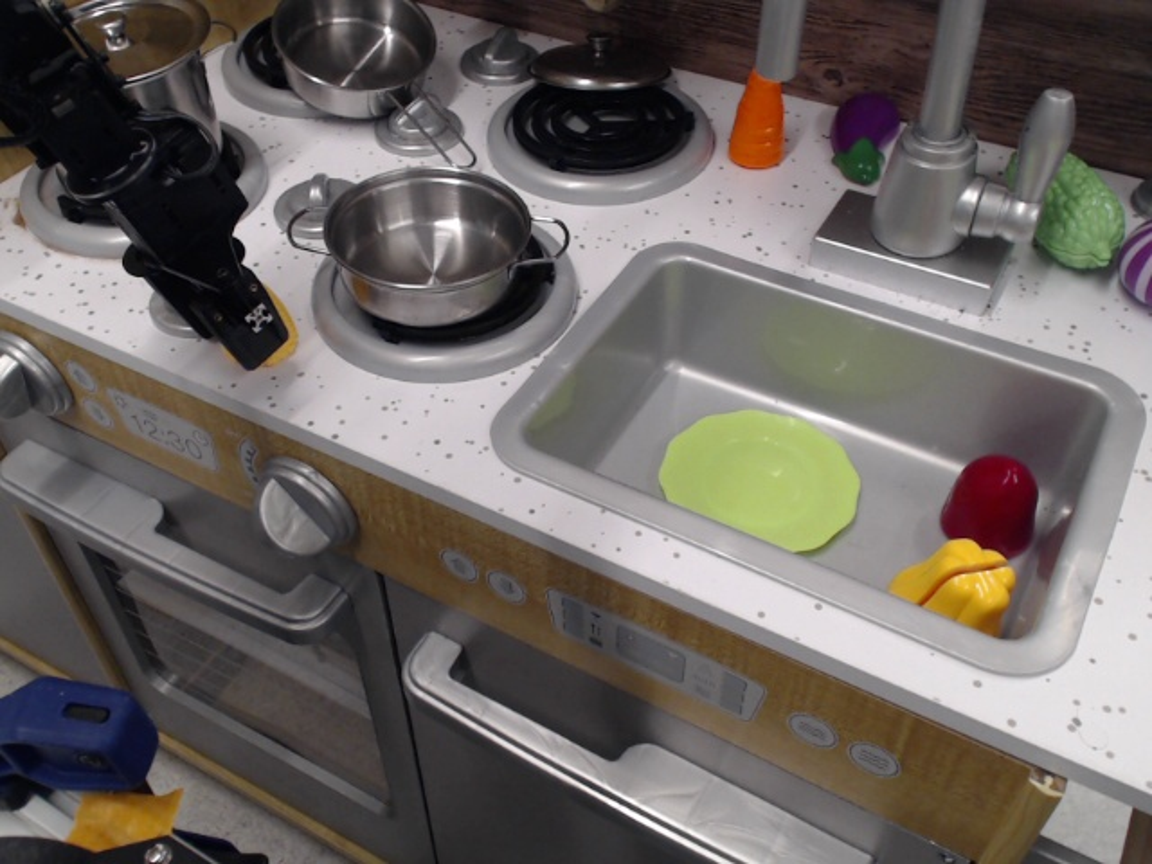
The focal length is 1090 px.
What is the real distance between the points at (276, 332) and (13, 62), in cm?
15.9
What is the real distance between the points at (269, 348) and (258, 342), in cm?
0.7
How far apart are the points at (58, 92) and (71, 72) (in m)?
0.012
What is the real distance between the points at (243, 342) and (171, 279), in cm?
6.2
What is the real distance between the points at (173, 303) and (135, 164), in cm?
9.5
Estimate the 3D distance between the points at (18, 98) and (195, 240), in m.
0.084
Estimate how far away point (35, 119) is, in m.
0.412
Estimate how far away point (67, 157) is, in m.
0.423
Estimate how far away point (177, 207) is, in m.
0.459
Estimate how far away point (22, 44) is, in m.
0.376
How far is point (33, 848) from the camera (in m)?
0.261
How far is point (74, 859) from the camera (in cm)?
25.9
